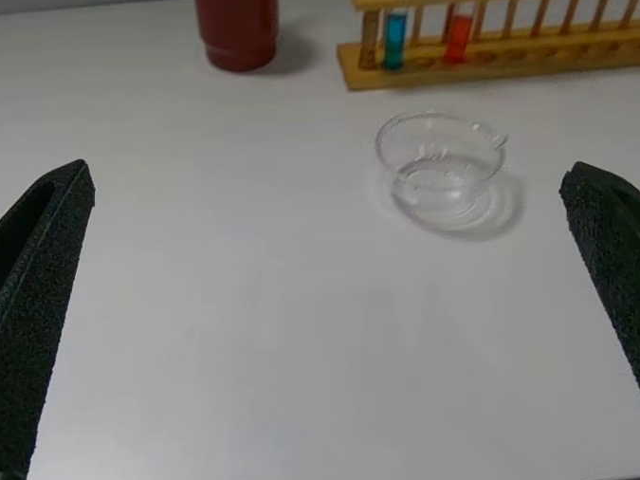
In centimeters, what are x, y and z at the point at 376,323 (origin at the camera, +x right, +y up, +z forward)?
(3.3, -4.9, 37.5)

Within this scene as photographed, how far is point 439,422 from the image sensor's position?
0.33 m

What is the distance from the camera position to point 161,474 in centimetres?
31.1

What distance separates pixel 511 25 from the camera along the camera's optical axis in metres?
0.55

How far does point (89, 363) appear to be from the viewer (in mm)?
355

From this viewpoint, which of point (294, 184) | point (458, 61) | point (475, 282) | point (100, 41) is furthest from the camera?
point (100, 41)

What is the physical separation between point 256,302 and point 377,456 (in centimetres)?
11.8

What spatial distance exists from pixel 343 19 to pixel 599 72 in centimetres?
24.6

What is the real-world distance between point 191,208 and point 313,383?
0.17 meters

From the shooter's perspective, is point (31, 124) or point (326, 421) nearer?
point (326, 421)

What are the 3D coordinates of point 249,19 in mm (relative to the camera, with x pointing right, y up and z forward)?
(-62, 195, 525)

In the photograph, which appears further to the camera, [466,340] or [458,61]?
[458,61]

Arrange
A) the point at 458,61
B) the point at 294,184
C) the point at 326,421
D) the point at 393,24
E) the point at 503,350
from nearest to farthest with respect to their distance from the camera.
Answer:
the point at 326,421 < the point at 503,350 < the point at 294,184 < the point at 393,24 < the point at 458,61

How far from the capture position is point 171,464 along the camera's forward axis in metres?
0.32

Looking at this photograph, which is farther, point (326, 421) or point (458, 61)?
point (458, 61)

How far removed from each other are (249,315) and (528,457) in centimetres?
17.0

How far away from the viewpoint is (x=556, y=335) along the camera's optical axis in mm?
369

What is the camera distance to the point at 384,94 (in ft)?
1.74

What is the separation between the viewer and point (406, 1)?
18.96 inches

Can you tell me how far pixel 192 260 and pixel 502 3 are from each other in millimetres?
434

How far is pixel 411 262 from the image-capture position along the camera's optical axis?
406 millimetres

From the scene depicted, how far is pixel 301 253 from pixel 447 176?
0.13m

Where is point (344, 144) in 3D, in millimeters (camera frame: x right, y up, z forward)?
(19, 76, 485)
